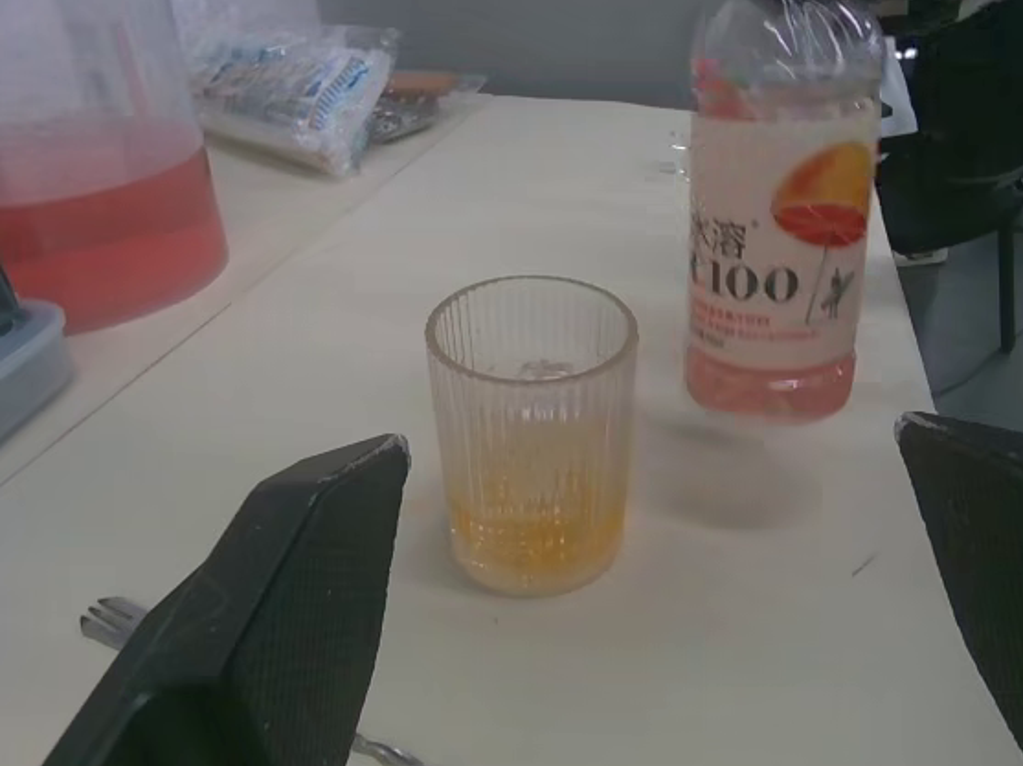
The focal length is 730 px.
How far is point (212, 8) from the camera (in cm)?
66.0
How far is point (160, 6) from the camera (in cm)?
39.4
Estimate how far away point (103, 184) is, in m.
0.374
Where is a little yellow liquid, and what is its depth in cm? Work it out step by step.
Position in the image: (531, 533)
Opposite edges: (450, 509), (623, 509)
Size in the image = 623 - 450 = 173 px
Actual size ≈ 6.1 cm
Distance from the camera = focal length * actual size / size in the image = 730 * 6.1 / 173 = 25.7 cm
